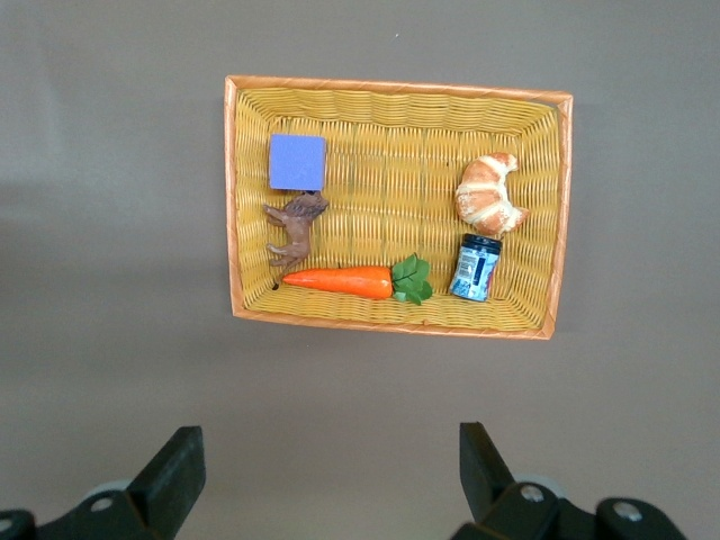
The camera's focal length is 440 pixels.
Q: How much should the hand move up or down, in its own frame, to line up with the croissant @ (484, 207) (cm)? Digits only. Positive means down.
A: -9.4
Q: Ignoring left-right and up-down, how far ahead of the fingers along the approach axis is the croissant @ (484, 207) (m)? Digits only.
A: 0.361
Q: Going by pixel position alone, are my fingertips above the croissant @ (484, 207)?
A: no
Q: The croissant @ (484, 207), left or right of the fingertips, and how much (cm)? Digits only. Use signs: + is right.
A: +15.8
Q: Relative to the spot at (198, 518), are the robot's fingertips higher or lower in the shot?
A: higher
